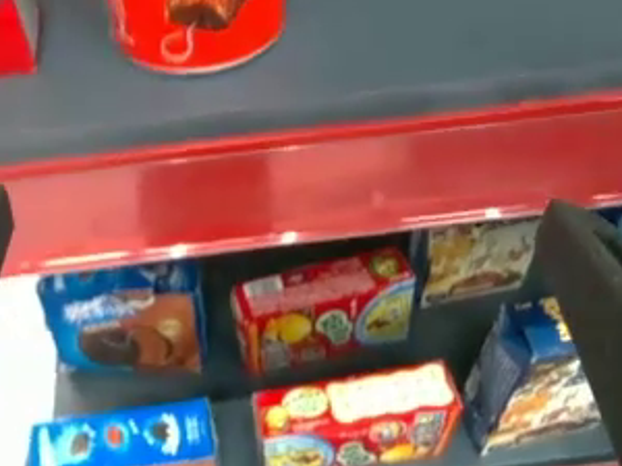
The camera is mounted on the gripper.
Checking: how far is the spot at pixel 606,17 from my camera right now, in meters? 0.269m
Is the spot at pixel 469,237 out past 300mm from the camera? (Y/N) Y
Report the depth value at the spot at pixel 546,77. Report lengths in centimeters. 24.6cm
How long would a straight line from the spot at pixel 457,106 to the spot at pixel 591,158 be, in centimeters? 5.4cm
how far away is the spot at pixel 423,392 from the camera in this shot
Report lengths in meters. 0.523m
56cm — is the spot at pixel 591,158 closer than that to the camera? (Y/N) Y
